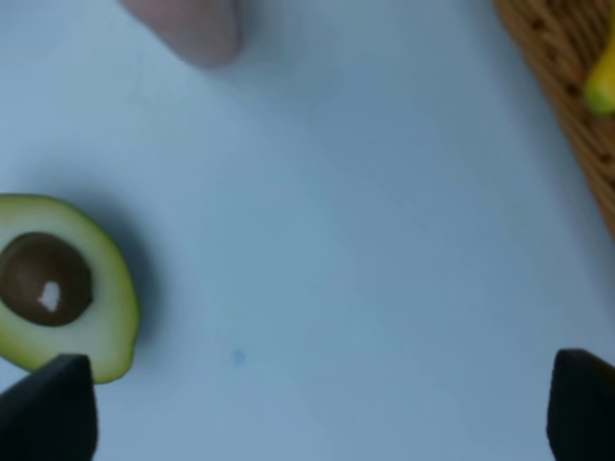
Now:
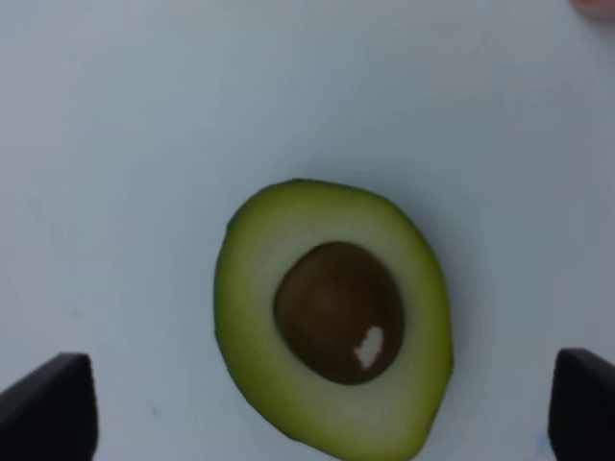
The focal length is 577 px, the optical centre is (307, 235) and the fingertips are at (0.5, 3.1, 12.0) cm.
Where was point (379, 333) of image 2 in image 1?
[55, 287]
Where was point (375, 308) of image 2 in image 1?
[59, 273]
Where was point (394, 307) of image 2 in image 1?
[81, 271]
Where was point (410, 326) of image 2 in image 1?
[100, 282]
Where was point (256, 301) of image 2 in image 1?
out of view
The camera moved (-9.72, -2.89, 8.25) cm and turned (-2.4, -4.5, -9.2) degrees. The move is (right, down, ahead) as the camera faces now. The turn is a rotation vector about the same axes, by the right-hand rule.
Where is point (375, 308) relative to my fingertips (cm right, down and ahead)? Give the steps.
Match in image 1: (59, 273)
Lens distortion: small
Corrected for the turn = (59, 273) rotated by (2.4, 4.5, 9.2) degrees = (110, 213)
Parallax in x = 110 − 375 = -265 px
Pixels from centre = 110 − 307 = -197 px
Depth = (focal length × move right − pixels from centre × move ahead) / parallax = (577 × (-9.72) − (-197) × 8.25) / (-265) = (-5608.44 − (-1625.25)) / (-265) = -3983.19 / (-265) = 15.0 cm
Right of the camera = (x − centre x) × depth / focal length = (375 − 307) × 15.0 / 577 = 1.8 cm
Down from the camera = (y − centre y) × depth / focal length = (308 − 235) × 15.0 / 577 = 1.9 cm
From the fingertips = (right, down, depth) − fingertips = (1.8, 1.9, 15.0) − (0.5, 3.1, 12.0) = (1.3, -1.2, 3.0) cm
If I closed now, would that point be between the fingertips? no
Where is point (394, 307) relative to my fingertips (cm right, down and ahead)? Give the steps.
Match in image 1: (81, 271)
Lens distortion: small
Corrected for the turn = (81, 271) rotated by (2.4, 4.5, 9.2) degrees = (131, 214)
Parallax in x = 131 − 394 = -263 px
Pixels from centre = 131 − 307 = -176 px
Depth = (focal length × move right − pixels from centre × move ahead) / parallax = (577 × (-9.72) − (-176) × 8.25) / (-263) = (-5608.44 − (-1452)) / (-263) = -4156.44 / (-263) = 15.8 cm
Right of the camera = (x − centre x) × depth / focal length = (394 − 307) × 15.8 / 577 = 2.4 cm
Down from the camera = (y − centre y) × depth / focal length = (307 − 235) × 15.8 / 577 = 2.0 cm
From the fingertips = (right, down, depth) − fingertips = (2.4, 2.0, 15.8) − (0.5, 3.1, 12.0) = (1.9, -1.1, 3.8) cm
If I closed now, would that point be between the fingertips? no
